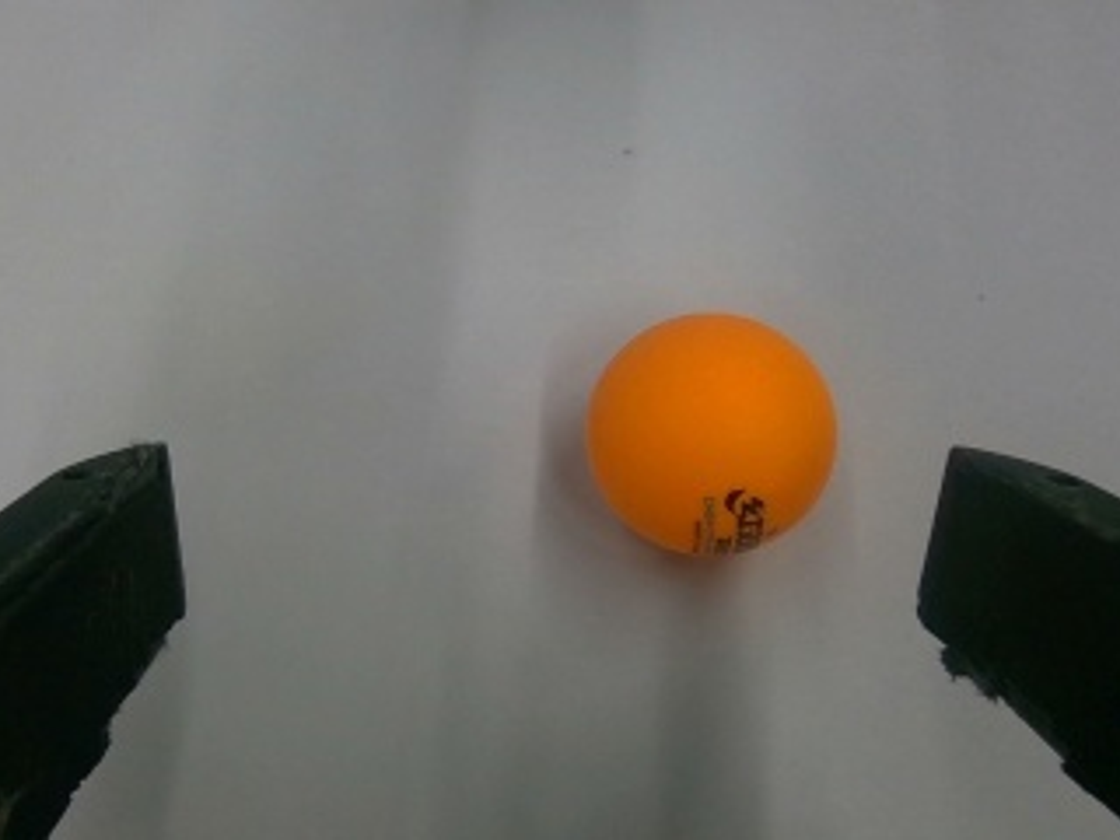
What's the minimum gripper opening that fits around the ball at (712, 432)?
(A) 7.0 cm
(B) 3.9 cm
(B) 3.9 cm
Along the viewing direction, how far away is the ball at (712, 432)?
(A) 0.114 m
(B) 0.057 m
(A) 0.114 m
